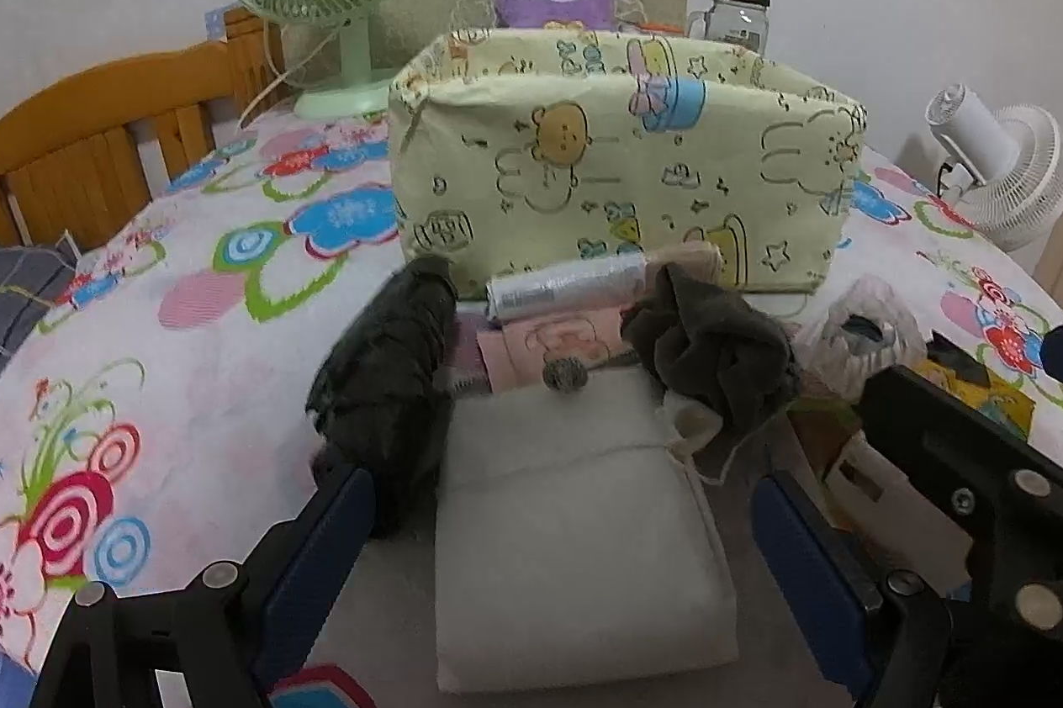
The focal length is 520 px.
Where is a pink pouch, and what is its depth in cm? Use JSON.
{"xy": [557, 342], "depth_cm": 19.2}
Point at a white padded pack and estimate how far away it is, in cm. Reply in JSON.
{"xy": [582, 582], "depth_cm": 10.5}
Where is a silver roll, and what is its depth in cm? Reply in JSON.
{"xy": [565, 283], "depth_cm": 19.9}
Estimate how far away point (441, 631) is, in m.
0.099
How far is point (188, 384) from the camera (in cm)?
17.8
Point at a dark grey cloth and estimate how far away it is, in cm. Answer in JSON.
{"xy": [712, 346], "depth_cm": 13.8}
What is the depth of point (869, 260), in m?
0.271
